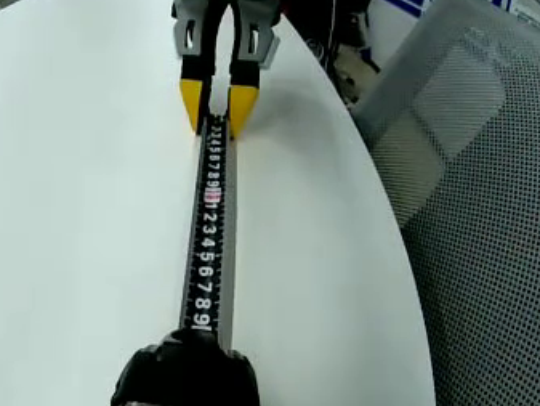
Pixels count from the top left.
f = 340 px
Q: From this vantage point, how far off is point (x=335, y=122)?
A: 0.345 m
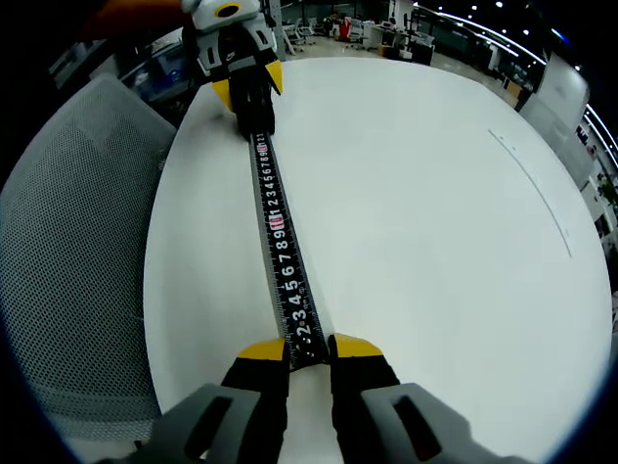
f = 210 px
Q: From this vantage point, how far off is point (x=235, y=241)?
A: 0.166 m
